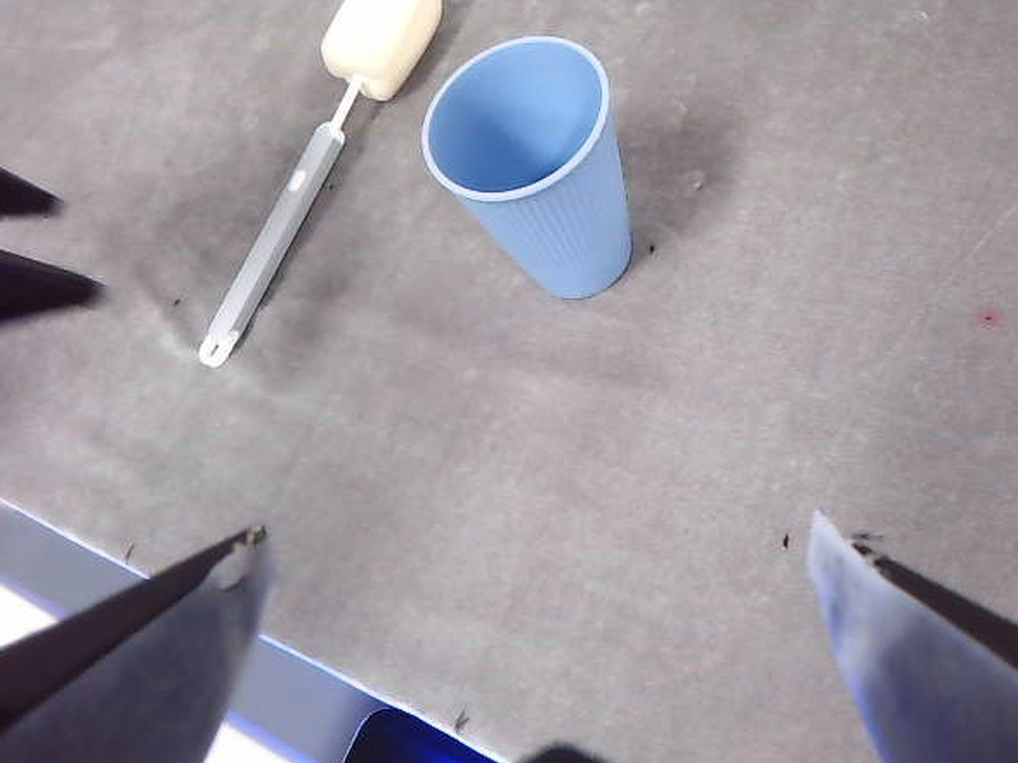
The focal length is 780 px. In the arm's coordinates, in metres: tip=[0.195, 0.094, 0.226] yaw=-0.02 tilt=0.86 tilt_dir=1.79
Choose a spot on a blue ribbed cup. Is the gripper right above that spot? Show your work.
Blue ribbed cup: at (519, 137)
Going straight down, the gripper lands at: (686, 687)
Error right in the image ≈ -0.056 m
Error up in the image ≈ 0.247 m
Image right, in the arm's axes = (cos(yaw), sin(yaw)) = (cos(-0.02), sin(-0.02)) = (1.000, -0.020)
Image up, in the arm's axes = (-sin(yaw), cos(yaw)) = (0.020, 1.000)
Move = error right · image right + error up · image up = -0.056 · (1.000, -0.020) + 0.247 · (0.020, 1.000) = (-0.051, 0.248) m
Goal = tip + move = (0.195, 0.094) + (-0.051, 0.248) = (0.144, 0.342) m
Distance to move = √((-0.051)² + 0.248²) = 0.253 m
Lined up (within 0.02 m)? 0.253 ≥ 0.02, so no
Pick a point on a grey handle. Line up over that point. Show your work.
Grey handle: at (306, 181)
Going straight down, the gripper lands at: (686, 687)
Error right in the image ≈ -0.211 m
Error up in the image ≈ 0.297 m
Image right, in the arm's axes = (cos(yaw), sin(yaw)) = (cos(-0.02), sin(-0.02)) = (1.000, -0.020)
Image up, in the arm's axes = (-sin(yaw), cos(yaw)) = (0.020, 1.000)
Move = error right · image right + error up · image up = -0.211 · (1.000, -0.020) + 0.297 · (0.020, 1.000) = (-0.205, 0.301) m
Goal = tip + move = (0.195, 0.094) + (-0.205, 0.301) = (-0.010, 0.395) m
Distance to move = √((-0.205)² + 0.301²) = 0.364 m
Lined up before moving (within 0.02 m)? 0.364 ≥ 0.02, so no
